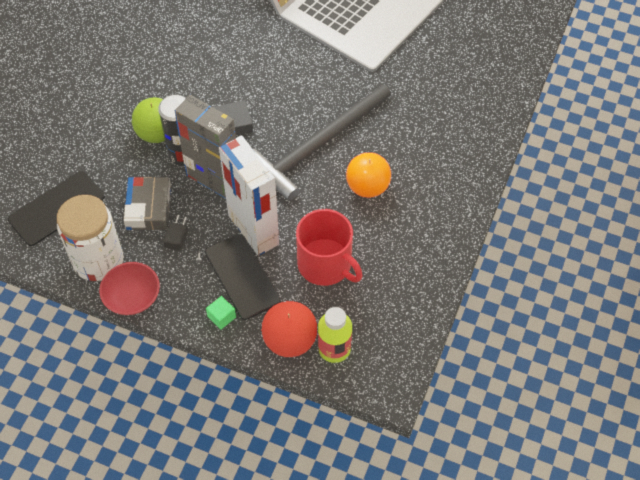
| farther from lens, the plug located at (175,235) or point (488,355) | point (488,355) |
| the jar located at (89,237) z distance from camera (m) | 1.52 |
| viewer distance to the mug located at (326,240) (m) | 1.66 |
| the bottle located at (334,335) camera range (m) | 1.48 |
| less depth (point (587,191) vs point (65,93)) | point (65,93) |
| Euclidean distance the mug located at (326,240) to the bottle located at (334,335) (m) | 0.22 |
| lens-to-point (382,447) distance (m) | 2.23 |
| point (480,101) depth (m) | 1.82 |
